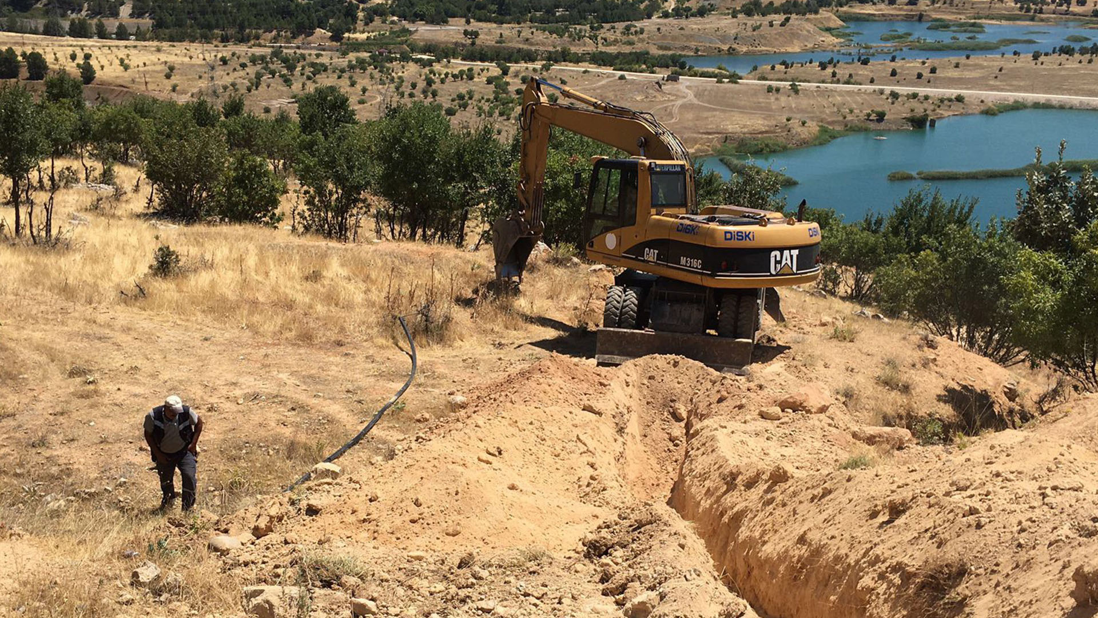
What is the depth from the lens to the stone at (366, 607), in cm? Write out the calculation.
Edge pixels: (350, 606), (378, 608)
True size across the line of sight ~ 22.0 cm
Size in the image = sqrt((378 - 350)**2 + (608 - 606)**2) = 28 px
Focal length ~ 980 px
Depth = focal length * true size / size in the image = 980 * 22.0 / 28 = 770.0 cm
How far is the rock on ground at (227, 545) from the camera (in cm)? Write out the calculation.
Edge pixels: (208, 544), (242, 544)
True size across the line of sight ~ 31.9 cm
Size in the image = 242 - 208 = 34 px
Depth = focal length * true size / size in the image = 980 * 31.9 / 34 = 919.5 cm
